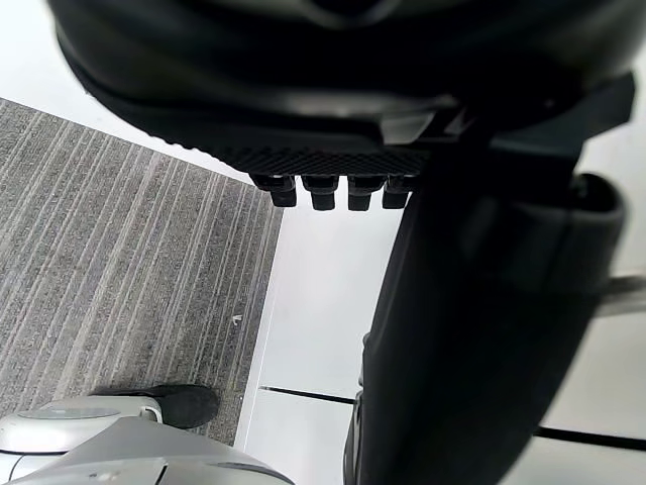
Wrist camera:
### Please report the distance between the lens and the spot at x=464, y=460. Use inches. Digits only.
2.1

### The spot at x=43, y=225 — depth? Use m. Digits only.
0.503

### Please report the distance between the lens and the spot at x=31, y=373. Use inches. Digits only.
17.5

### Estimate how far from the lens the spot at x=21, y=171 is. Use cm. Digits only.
51.1

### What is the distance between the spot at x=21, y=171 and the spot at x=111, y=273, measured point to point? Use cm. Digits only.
23.3

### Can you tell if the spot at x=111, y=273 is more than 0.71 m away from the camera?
no

